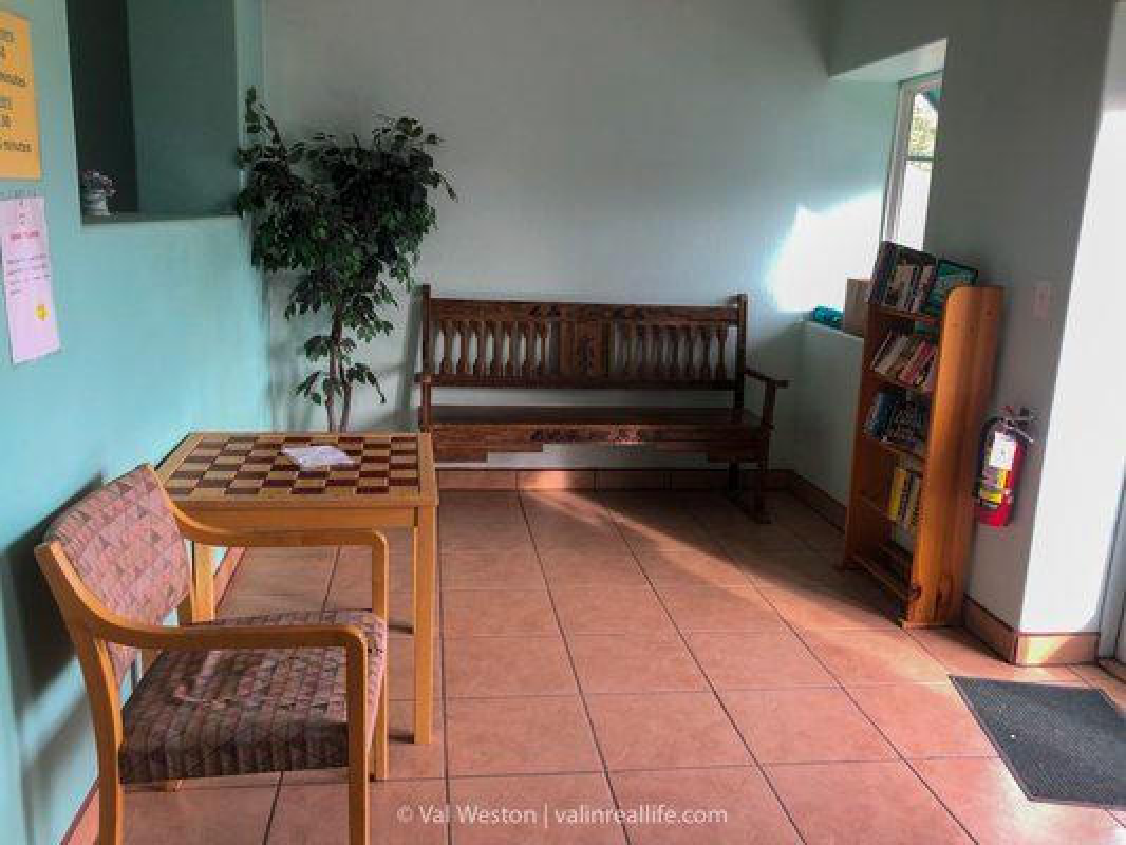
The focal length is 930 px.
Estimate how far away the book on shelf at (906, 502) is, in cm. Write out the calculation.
Opposite edges: (909, 468), (901, 527)
Physical span ~ 22.4 cm
Apparent span = sqrt((909 - 901)**2 + (527 - 468)**2) = 60 px
Distance = focal length * physical span / apparent span = 930 * 22.4 / 60 = 347.2 cm
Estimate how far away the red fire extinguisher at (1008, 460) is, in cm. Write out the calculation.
Opposite edges: (1014, 410), (992, 527)
Physical span ~ 38.3 cm
Apparent span = sqrt((1014 - 992)**2 + (527 - 410)**2) = 119 px
Distance = focal length * physical span / apparent span = 930 * 38.3 / 119 = 299.3 cm
